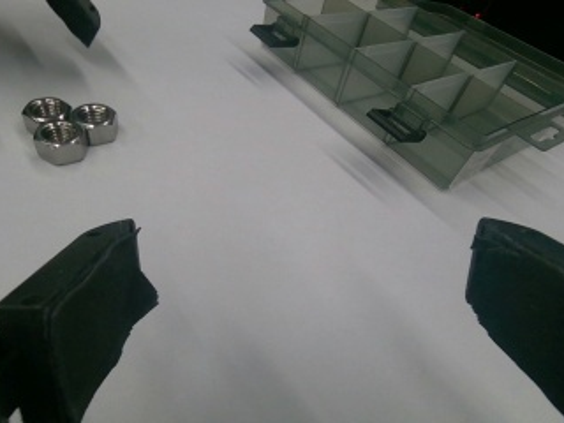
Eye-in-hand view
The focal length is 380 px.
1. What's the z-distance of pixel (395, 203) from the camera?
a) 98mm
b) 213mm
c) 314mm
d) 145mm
b
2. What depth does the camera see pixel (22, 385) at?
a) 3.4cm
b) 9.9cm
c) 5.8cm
c
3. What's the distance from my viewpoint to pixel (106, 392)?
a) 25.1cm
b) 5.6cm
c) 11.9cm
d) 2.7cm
c
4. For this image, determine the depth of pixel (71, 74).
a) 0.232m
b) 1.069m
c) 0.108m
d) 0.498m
a
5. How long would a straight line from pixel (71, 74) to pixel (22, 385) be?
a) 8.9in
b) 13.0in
a
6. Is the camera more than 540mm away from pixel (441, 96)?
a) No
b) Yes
a
